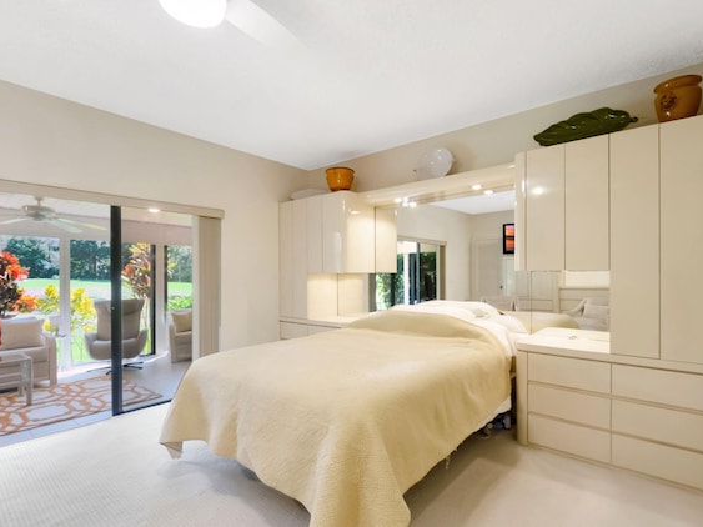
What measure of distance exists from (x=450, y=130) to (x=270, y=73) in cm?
175

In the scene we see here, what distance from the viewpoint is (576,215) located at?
2.30 m

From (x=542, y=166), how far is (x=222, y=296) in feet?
10.2

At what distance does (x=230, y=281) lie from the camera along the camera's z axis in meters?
3.76

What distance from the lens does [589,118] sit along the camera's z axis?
7.64 ft

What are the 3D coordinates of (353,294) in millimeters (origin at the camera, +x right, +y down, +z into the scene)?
(32, 363, 4219)

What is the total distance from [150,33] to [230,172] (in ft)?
6.04

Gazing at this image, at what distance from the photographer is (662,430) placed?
1964 mm

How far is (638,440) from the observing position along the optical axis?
203cm

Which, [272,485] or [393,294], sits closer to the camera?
[272,485]

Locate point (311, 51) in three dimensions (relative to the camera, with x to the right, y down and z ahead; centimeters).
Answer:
(-24, -126, 212)

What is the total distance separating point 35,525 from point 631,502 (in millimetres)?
2963

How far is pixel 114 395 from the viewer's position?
3079 mm

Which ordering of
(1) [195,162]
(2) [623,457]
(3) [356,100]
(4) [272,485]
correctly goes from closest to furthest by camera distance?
(4) [272,485] < (2) [623,457] < (3) [356,100] < (1) [195,162]

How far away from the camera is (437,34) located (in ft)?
6.44

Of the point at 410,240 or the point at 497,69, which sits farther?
the point at 410,240

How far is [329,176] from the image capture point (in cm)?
386

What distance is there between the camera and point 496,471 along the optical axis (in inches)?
83.8

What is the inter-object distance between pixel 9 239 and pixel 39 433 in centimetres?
148

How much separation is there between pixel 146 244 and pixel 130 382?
1330mm

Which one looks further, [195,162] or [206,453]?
[195,162]

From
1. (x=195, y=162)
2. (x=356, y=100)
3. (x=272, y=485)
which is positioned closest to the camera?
(x=272, y=485)

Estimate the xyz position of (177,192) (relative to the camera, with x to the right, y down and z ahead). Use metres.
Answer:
(-1.63, -0.67, 3.36)
